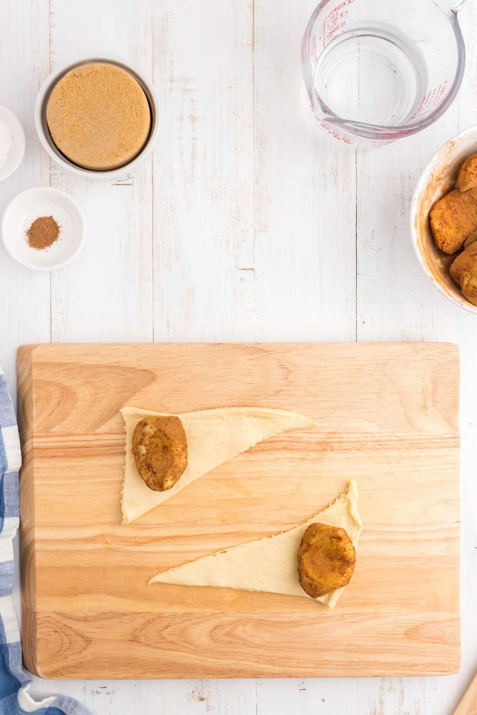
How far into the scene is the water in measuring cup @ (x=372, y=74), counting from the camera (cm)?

Roughly 63.2 centimeters.

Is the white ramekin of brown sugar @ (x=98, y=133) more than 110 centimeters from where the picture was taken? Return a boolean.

False

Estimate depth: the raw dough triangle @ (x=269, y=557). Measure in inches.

Roughly 24.4 inches.

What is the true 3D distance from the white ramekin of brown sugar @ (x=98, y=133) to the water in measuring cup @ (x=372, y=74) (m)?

Roughly 0.221 meters.

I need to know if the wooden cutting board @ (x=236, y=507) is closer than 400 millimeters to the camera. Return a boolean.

False

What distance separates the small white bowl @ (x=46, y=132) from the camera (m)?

Roughly 0.601 meters.

